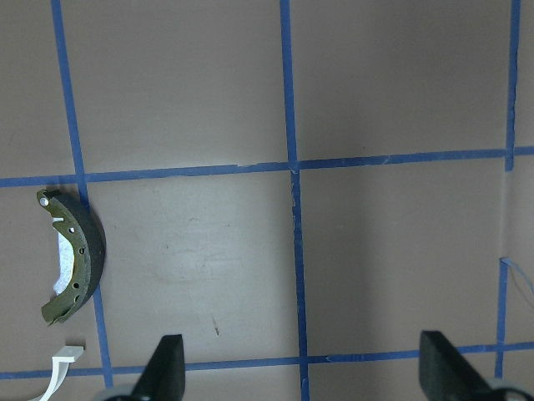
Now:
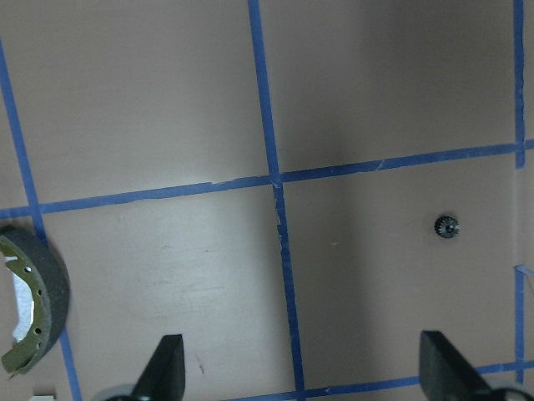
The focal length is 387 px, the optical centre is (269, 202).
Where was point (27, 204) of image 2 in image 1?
[74, 172]
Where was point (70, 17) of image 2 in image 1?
[126, 13]
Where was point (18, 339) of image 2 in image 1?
[58, 292]
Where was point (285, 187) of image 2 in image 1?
[301, 173]
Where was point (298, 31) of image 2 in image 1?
[322, 37]
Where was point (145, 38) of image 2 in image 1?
[190, 35]
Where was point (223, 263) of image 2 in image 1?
[242, 237]
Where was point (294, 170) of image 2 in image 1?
[310, 158]
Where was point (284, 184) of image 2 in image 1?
[300, 170]
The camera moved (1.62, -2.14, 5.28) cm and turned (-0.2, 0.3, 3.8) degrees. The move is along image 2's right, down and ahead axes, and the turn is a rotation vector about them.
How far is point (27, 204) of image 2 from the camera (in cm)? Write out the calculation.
Match in image 1: (74, 172)
Lens distortion: small
Corrected for the turn = (74, 172) rotated by (0.2, -0.3, -3.8) degrees = (70, 184)
Shift in x = 70 - 27 = 43 px
Pixels from centre = 70 - 269 = -199 px
Depth = (focal length * move right - pixels from centre * move ahead) / shift = (387 * 1.62 - (-199) * 5.28) / 43 = (626.94 - (-1050.72)) / 43 = 1677.66 / 43 = 39.0 cm
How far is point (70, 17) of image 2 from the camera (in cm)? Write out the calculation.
Match in image 1: (126, 13)
Lens distortion: small
Corrected for the turn = (126, 13) rotated by (0.2, -0.3, -3.8) degrees = (111, 21)
Shift in x = 111 - 70 = 41 px
Pixels from centre = 111 - 269 = -158 px
Depth = (focal length * move right - pixels from centre * move ahead) / shift = (387 * 1.62 - (-158) * 5.28) / 41 = (626.94 - (-834.24)) / 41 = 1461.18 / 41 = 35.6 cm
